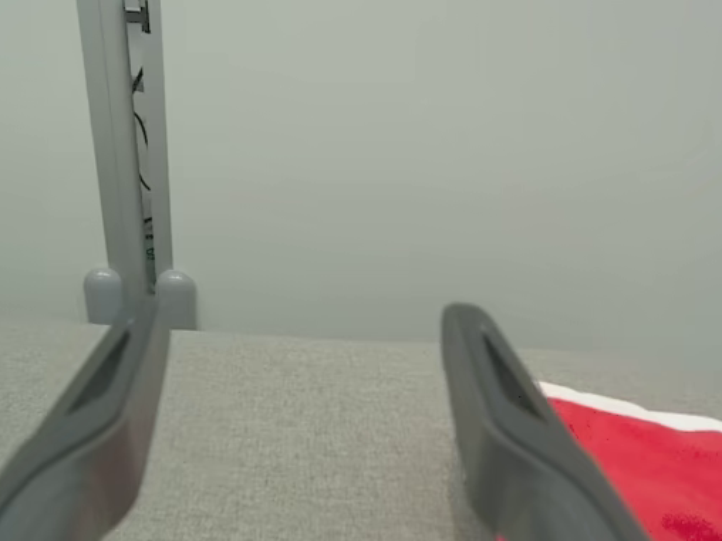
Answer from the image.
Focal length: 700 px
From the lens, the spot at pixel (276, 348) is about 39.0 cm away.
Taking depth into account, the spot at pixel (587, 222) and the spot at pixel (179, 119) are 37.0 cm apart.
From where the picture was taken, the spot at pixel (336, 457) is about 30.0 cm away.
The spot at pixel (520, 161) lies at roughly 60.4 cm from the camera.
